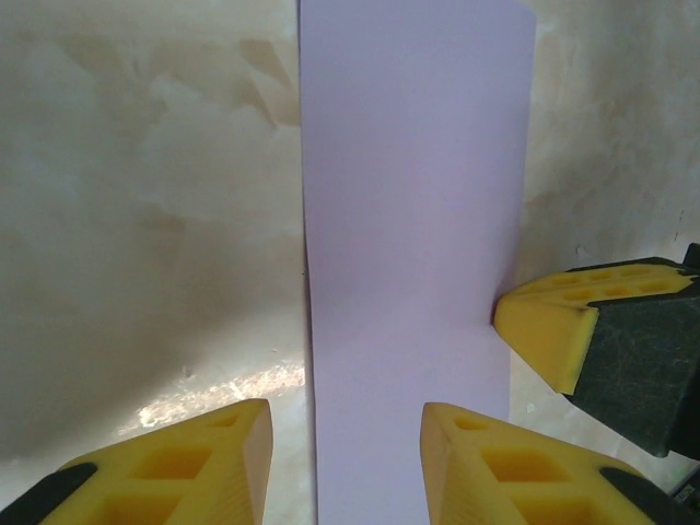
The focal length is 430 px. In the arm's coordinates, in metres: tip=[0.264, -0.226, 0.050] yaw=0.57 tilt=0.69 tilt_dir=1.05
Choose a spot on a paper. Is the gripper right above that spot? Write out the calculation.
Paper: at (417, 84)
Going straight down, the gripper lands at: (273, 371)
Gap right in the image ≈ 0.049 m
Gap up in the image ≈ 0.084 m
Image right, in the arm's axes = (cos(yaw), sin(yaw)) = (cos(0.57), sin(0.57)) = (0.842, 0.540)
Image up, in the arm's axes = (-sin(yaw), cos(yaw)) = (-0.540, 0.842)
Move = gap right × image right + gap up × image up = 0.049 × (0.842, 0.540) + 0.084 × (-0.540, 0.842) = (-0.004, 0.097) m
Goal = tip + move = (0.264, -0.226) + (-0.004, 0.097) = (0.260, -0.129) m
Distance to move = √((-0.004)² + 0.097²) = 0.097 m
Lined up (within 0.02 m)? 0.097 ≥ 0.02, so no
